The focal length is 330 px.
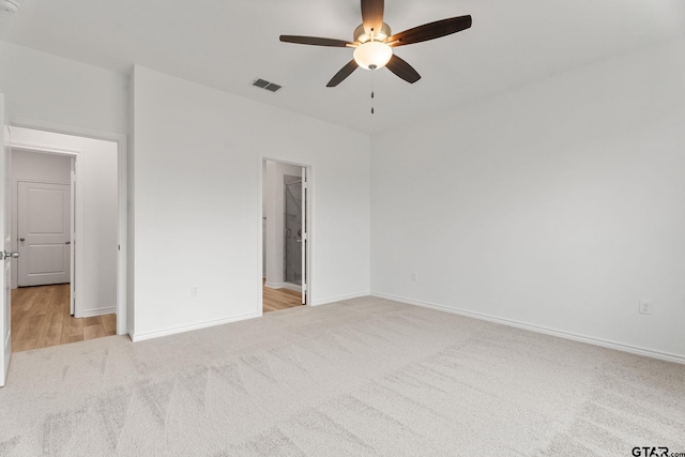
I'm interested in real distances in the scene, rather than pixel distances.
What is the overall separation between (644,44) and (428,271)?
3.20 metres

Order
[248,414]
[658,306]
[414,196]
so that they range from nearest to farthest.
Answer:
1. [248,414]
2. [658,306]
3. [414,196]

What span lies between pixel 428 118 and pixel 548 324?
9.88 feet

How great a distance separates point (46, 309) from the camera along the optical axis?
4.56 metres

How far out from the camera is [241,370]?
2.57m

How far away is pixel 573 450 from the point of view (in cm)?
167

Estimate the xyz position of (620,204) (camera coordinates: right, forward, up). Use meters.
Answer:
(2.59, 3.07, 0.22)

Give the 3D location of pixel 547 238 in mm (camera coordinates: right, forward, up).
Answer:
(2207, 3535, -104)

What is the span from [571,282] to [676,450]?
1.90 m

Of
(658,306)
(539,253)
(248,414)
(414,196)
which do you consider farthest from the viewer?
(414,196)

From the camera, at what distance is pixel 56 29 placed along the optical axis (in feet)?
8.72

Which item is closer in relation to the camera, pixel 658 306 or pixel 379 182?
pixel 658 306

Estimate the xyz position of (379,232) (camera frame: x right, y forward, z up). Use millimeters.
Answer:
(606, 5391, -70)

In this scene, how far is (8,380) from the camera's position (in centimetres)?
237

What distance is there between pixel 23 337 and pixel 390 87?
4.66m

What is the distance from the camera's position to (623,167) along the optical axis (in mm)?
3053

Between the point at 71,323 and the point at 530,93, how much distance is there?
5909 millimetres

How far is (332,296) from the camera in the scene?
16.4ft

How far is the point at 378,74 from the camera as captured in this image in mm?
3387

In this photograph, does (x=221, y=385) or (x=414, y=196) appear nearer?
(x=221, y=385)

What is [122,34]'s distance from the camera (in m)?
2.72

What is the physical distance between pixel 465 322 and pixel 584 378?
151 cm

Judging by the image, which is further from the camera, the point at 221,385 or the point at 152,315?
the point at 152,315
